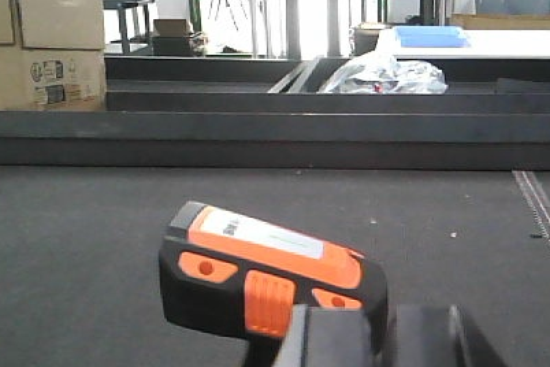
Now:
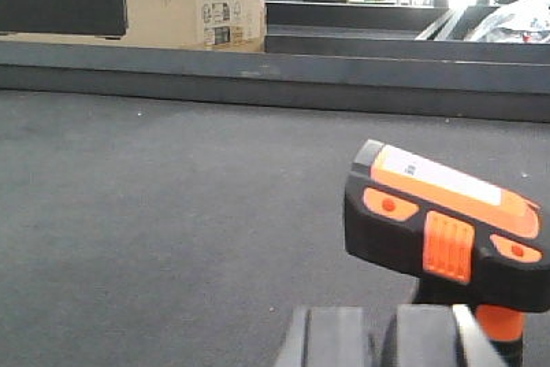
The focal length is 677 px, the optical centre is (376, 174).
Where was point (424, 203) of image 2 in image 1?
[244, 262]
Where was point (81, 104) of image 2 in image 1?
out of view
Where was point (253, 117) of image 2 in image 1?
[93, 178]
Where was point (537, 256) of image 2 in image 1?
[357, 306]
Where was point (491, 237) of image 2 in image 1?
[313, 291]
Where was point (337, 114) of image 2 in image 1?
[184, 171]
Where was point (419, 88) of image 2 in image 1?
[268, 141]
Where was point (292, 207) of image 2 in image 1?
[133, 272]
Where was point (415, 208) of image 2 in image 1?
[234, 269]
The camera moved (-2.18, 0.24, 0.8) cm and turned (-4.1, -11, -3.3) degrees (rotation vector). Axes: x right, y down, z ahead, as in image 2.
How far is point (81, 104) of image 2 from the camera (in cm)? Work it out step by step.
In image 1: out of view, so can't triangulate
Estimated depth ≈ 101.4 cm
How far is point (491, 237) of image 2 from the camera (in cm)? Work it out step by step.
In image 1: (313, 291)
Lens distortion: small
Corrected for the turn = (313, 291) rotated by (4.1, 11, 3.3) degrees = (438, 241)
Shift in x = 438 − 491 = -53 px
Pixels from centre = 438 − 376 = 62 px
Depth = (focal length × move right − pixels from centre × move ahead) / shift = (677 × (-2.18) − 62 × 0.8) / (-53) = (-1475.86 − 49.6) / (-53) = -1525.46 / (-53) = 28.8 cm
